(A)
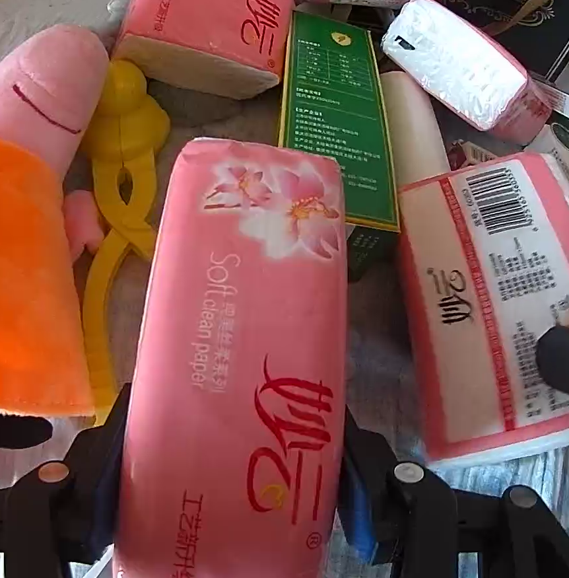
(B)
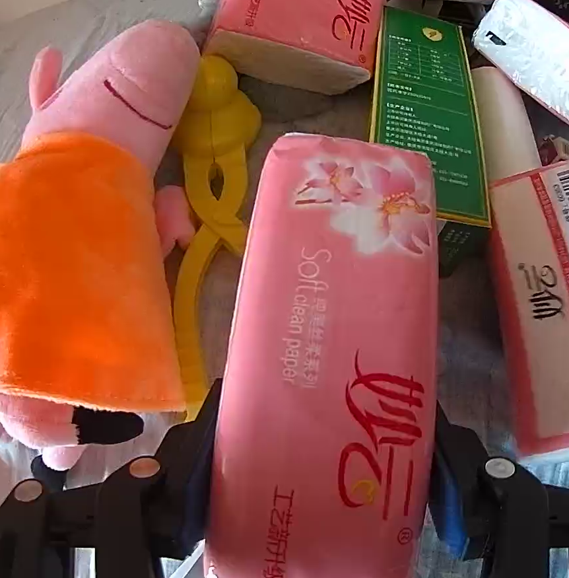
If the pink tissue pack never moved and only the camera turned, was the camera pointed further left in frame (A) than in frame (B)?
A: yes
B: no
B
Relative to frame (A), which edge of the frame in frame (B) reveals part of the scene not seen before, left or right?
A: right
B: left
B
